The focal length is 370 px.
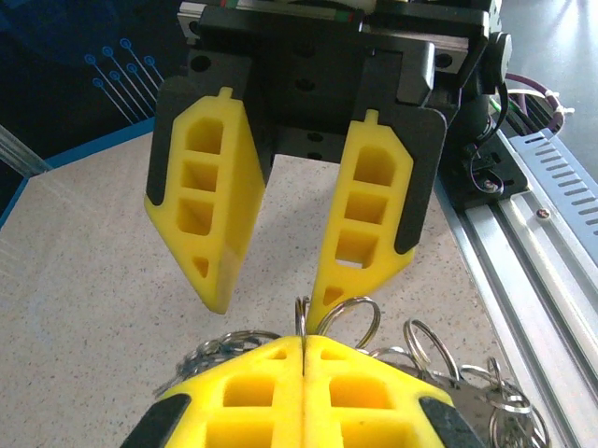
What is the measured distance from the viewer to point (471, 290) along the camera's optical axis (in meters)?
0.303

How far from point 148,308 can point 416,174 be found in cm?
39.1

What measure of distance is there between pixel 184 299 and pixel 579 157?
0.425 meters

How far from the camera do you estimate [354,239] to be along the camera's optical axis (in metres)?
0.105

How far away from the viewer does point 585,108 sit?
0.372 meters

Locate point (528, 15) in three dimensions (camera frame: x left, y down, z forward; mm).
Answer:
(-315, -286, 494)

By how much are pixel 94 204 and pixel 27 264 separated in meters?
0.130

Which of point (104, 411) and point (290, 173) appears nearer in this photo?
point (104, 411)

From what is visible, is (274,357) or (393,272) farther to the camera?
(393,272)

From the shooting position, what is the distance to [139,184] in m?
0.574

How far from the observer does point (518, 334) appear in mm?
272

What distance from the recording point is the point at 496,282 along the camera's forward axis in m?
0.301

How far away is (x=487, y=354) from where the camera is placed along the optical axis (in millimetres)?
272

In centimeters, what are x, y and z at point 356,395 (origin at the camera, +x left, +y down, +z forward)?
(-1.1, 3.4, 7.2)

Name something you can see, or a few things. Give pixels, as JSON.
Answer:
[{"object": "split ring", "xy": [339, 310]}]

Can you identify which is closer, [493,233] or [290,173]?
[493,233]

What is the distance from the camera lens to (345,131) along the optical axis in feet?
0.459

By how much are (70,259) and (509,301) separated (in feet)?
1.797
